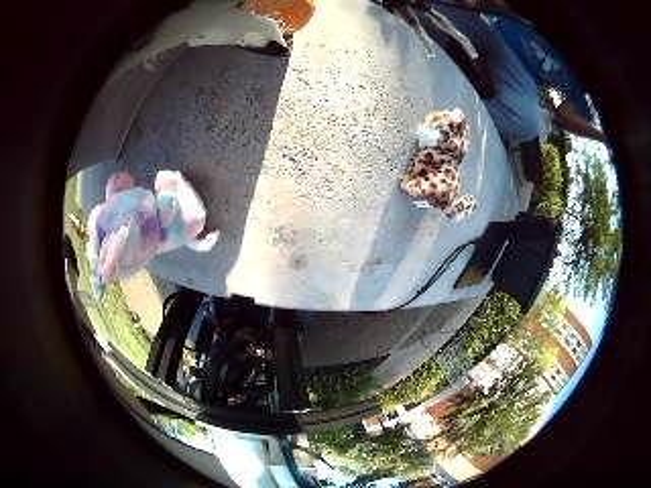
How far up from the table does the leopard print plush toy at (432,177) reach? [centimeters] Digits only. 7.3
